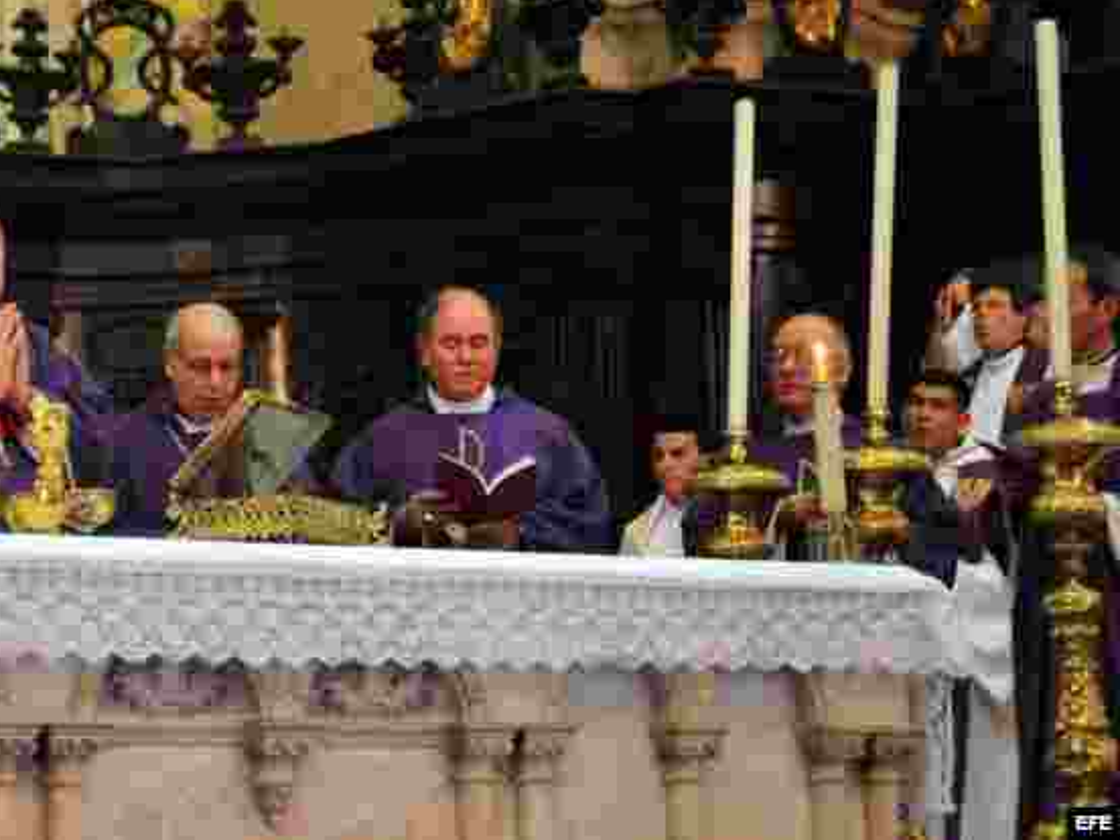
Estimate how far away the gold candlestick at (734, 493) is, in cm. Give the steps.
Edges: (742, 443), (743, 559)
Actual size ~ 23.1 cm
Apparent size = sqrt((743 - 742)**2 + (559 - 443)**2) = 116 px
Focal length ~ 8230 px
Depth = focal length * actual size / apparent size = 8230 * 23.1 / 116 = 1638.9 cm
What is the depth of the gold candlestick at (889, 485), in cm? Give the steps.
Edges: (887, 412), (894, 562)
Actual size ~ 29.0 cm
Apparent size = sqrt((894 - 887)**2 + (562 - 412)**2) = 150 px
Depth = focal length * actual size / apparent size = 8230 * 29.0 / 150 = 1591.1 cm
